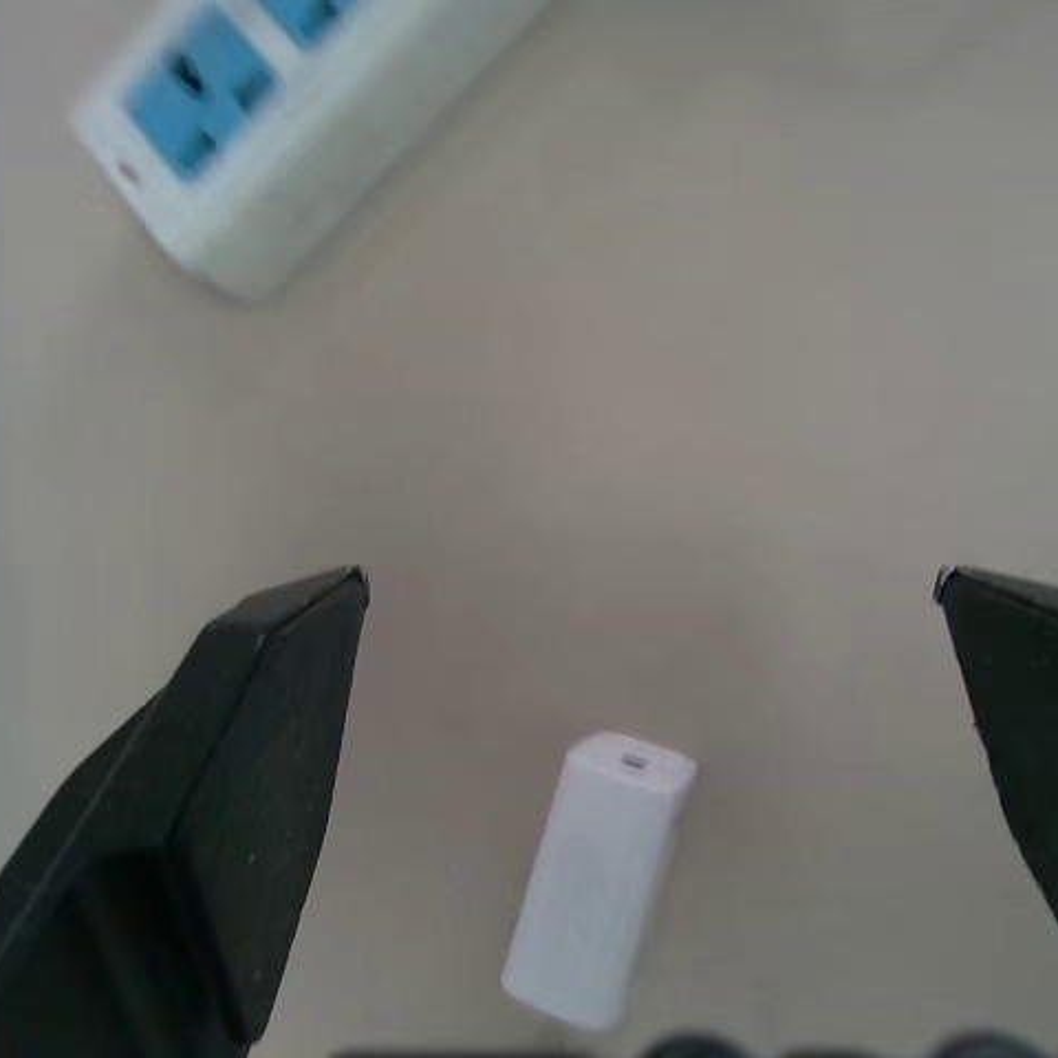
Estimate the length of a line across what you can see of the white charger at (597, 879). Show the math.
True size ≈ 2.3 cm
Edge pixels: (533, 860), (656, 897)
Size in pixels = √((656 − 533)² + (897 − 860)²) = 128 px
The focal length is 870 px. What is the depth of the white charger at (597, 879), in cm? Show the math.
Depth = focal length × true size / size in pixels = 870 × 2.3 / 128 = 15.6 cm
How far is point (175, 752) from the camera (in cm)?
6.4
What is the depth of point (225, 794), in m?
0.065
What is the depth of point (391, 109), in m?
0.209
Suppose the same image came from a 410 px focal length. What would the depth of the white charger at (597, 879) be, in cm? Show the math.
Depth = focal length × true size / size in pixels = 410 × 2.3 / 128 = 7.4 cm
